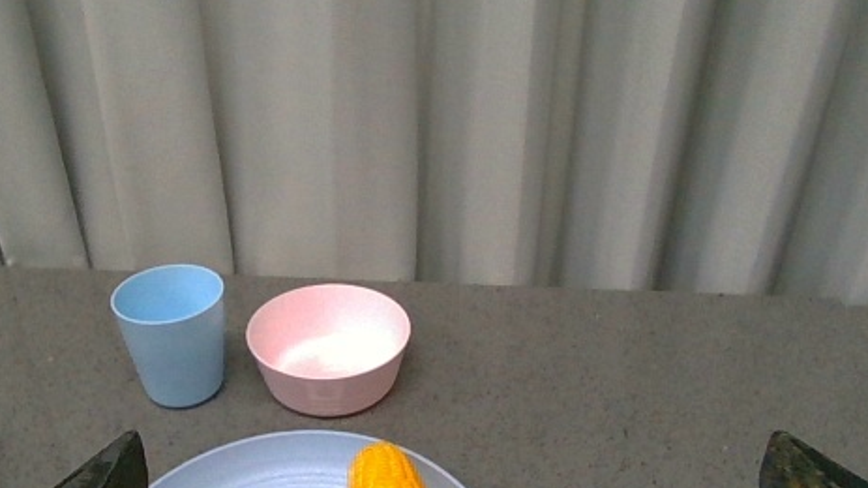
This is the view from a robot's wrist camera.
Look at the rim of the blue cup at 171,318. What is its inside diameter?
About 70mm.
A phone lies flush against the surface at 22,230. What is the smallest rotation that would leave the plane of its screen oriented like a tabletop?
About 79 deg.
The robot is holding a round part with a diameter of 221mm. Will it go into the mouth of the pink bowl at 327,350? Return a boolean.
False
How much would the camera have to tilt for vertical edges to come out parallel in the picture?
About 28 deg.
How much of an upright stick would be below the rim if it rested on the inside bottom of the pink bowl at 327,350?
About 44mm.
